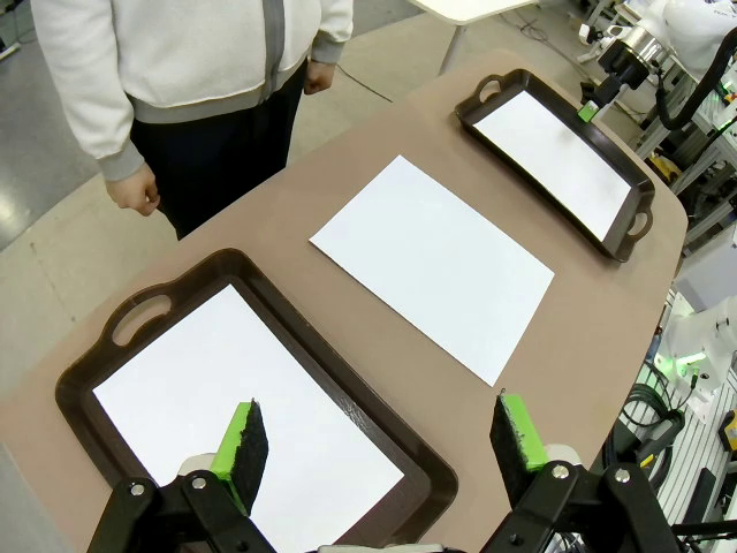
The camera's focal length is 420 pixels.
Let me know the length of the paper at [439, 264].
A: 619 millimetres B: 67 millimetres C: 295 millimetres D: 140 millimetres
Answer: C
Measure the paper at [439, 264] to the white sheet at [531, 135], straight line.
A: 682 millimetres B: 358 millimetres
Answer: B
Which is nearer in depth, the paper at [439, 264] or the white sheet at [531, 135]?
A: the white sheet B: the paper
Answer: B
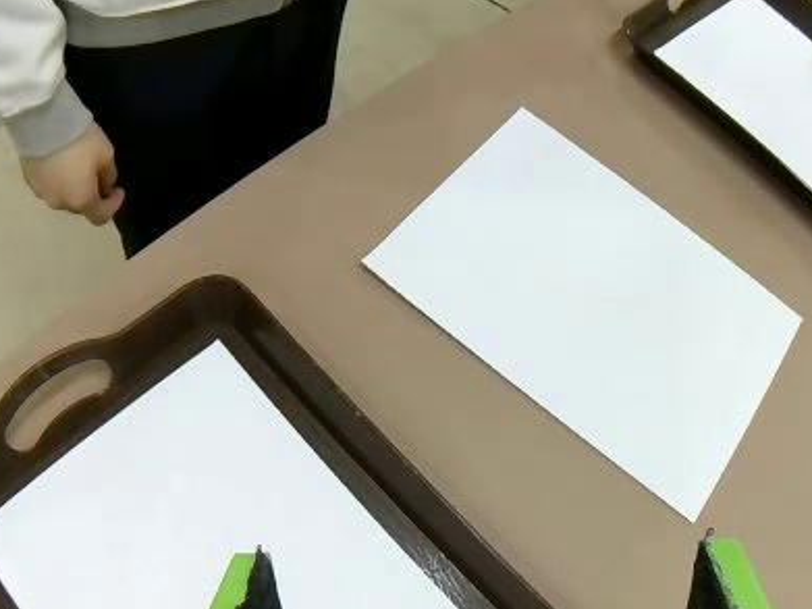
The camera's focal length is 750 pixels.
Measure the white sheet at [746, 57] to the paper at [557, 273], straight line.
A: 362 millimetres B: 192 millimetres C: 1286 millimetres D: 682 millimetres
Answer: A
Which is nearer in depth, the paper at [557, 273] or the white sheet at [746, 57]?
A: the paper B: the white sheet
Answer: A
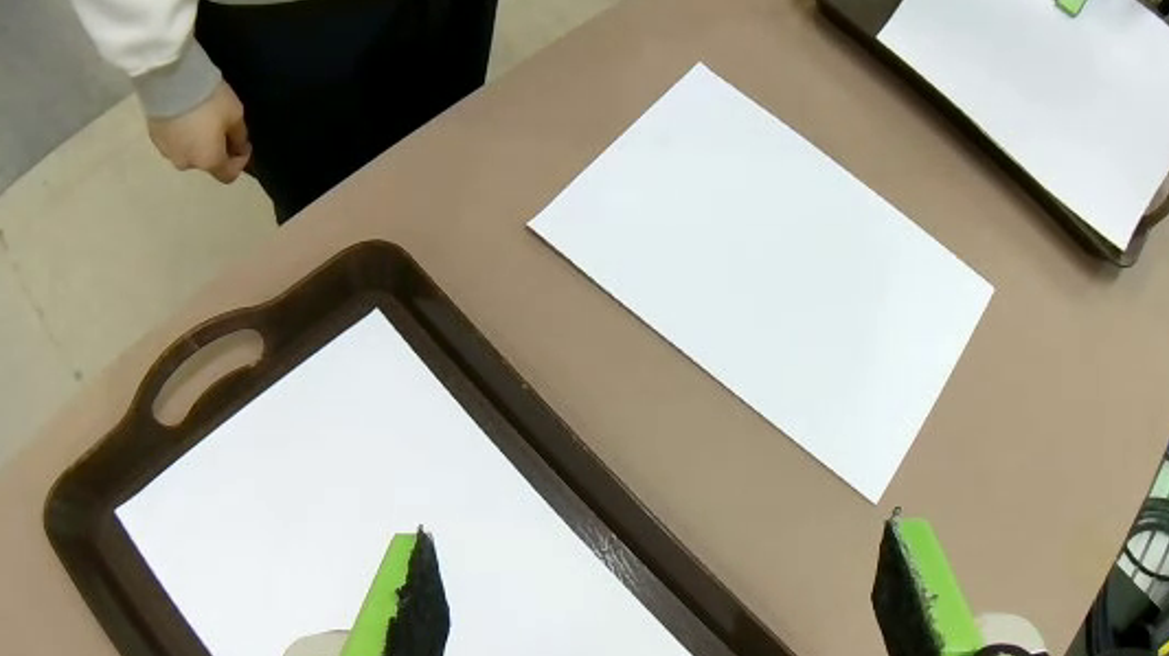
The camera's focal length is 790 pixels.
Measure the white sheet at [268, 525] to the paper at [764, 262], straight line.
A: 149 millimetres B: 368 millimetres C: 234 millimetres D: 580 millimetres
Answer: B
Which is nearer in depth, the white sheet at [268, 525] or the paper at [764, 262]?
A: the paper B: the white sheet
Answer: B
